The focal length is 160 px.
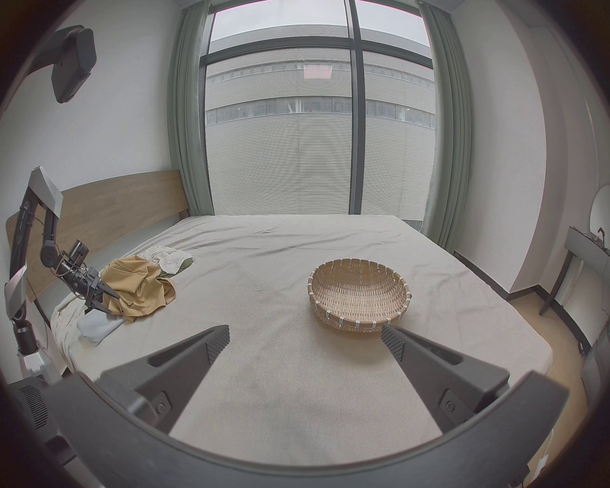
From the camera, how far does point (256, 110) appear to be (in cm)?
117.3

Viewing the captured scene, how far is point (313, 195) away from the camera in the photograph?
4.846ft

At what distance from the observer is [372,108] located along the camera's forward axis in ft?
3.455

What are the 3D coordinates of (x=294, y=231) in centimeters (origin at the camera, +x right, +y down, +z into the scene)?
(-6.0, -7.7, 99.0)

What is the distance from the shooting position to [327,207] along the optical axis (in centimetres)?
151.5

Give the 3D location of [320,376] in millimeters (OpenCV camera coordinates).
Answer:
(30, 254, 262)

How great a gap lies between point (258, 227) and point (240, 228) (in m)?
0.127

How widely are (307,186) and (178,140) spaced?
1.289 metres

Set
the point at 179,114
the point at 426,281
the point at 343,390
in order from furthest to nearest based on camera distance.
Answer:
the point at 179,114, the point at 426,281, the point at 343,390

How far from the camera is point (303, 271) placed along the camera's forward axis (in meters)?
0.606

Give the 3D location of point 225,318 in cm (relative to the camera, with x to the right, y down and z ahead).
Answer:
(-21.8, 20.2, 39.9)

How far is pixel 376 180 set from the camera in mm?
1292

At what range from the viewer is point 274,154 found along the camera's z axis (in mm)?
1335

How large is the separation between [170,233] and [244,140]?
1010 millimetres

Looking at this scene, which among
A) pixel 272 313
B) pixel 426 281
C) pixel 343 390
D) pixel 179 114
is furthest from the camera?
pixel 179 114

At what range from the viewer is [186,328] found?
1.161ft

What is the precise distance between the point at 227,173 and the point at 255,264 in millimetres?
1183

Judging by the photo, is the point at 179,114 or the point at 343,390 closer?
the point at 343,390

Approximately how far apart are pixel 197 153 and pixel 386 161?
164.3 centimetres

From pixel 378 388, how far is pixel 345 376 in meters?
0.068

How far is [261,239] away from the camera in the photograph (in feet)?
2.903

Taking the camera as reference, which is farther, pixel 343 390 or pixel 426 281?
pixel 426 281
